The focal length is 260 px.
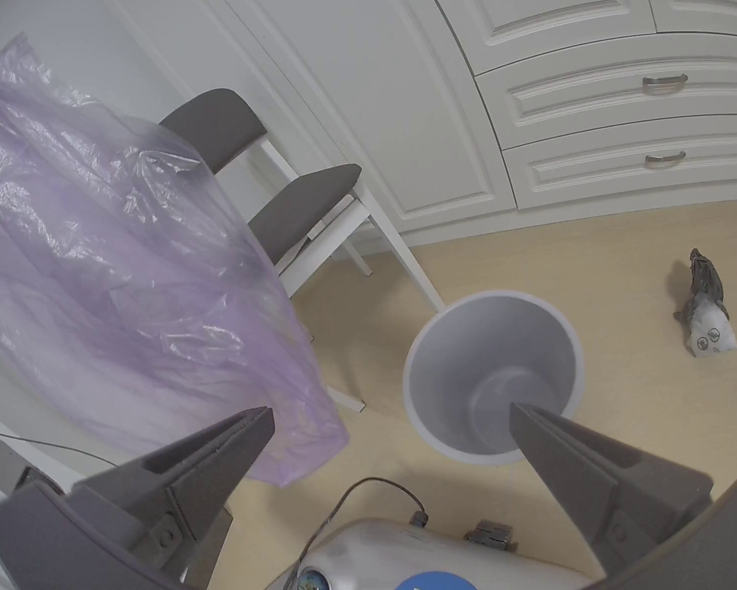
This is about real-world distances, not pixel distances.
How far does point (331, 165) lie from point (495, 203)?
494mm

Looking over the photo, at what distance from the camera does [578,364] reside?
0.223 metres

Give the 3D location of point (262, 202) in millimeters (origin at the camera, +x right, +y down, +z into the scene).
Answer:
(-439, -372, 979)

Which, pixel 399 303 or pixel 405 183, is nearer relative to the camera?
pixel 405 183

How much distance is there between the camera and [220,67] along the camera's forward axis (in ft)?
1.699

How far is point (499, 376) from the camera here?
0.475m

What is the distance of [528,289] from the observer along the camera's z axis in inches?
22.16

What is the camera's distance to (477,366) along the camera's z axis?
1.508ft

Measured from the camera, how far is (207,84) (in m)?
0.574

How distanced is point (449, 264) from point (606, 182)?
19.37 inches

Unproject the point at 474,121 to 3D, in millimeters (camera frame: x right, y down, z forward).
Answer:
(235, -388, 478)

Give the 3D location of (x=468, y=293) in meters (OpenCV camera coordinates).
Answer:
(0.268, -0.003, 0.665)

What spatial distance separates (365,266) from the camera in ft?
3.101

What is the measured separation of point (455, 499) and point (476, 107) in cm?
79.0

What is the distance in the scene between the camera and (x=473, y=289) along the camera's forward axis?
66.4cm

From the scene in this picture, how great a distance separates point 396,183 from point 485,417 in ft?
2.091

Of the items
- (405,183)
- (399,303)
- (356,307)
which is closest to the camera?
(405,183)

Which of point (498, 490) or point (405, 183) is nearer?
point (498, 490)

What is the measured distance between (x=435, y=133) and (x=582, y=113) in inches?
13.35

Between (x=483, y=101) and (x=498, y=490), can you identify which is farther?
(x=483, y=101)

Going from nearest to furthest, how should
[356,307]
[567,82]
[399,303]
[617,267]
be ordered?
1. [567,82]
2. [617,267]
3. [399,303]
4. [356,307]

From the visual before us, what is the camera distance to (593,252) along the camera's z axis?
49.5cm

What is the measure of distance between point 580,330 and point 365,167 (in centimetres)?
68.1
